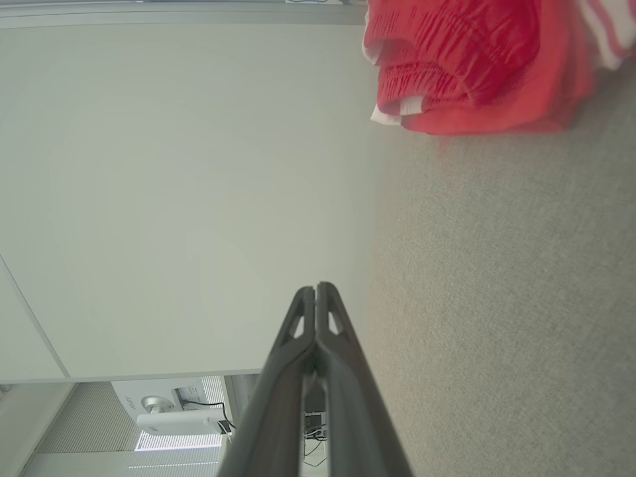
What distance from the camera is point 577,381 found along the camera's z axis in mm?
149

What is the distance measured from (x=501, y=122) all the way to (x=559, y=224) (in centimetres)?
5.6

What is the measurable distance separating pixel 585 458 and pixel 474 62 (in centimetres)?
19.4

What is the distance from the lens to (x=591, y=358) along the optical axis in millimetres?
142

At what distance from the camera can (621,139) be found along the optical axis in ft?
0.417

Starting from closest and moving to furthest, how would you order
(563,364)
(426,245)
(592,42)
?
(592,42)
(563,364)
(426,245)

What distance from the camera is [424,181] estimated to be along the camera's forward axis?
0.288m

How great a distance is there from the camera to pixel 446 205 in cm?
25.2

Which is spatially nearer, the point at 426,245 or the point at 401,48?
the point at 401,48

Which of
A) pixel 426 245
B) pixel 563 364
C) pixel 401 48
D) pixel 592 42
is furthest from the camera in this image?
pixel 426 245

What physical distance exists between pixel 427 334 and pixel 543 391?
13.5cm

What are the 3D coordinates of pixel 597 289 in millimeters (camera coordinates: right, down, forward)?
(122, 22, 139)

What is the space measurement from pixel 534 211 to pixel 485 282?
0.189 ft

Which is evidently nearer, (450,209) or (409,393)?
(450,209)

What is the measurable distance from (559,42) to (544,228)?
82 mm

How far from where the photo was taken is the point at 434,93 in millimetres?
194

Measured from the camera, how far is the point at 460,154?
229 mm

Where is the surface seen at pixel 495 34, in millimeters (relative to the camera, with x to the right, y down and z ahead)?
(74, -85, 141)

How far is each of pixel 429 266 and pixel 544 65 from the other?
17.9 cm

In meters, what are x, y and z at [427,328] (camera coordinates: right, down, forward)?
(0.103, 0.084, 0.300)

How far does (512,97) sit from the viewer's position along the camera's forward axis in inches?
6.07

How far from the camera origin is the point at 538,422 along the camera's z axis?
172 mm

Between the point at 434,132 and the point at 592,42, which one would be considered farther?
the point at 434,132
